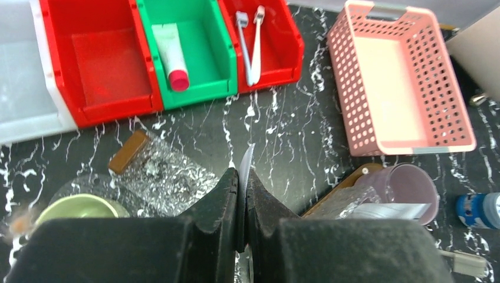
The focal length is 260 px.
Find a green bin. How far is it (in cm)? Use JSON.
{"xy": [195, 14], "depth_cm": 45.8}
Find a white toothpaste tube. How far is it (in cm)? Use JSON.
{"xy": [165, 32], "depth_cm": 43.0}
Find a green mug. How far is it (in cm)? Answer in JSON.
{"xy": [82, 206], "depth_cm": 29.8}
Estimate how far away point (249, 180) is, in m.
0.120
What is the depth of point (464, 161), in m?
0.538
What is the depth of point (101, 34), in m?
0.423
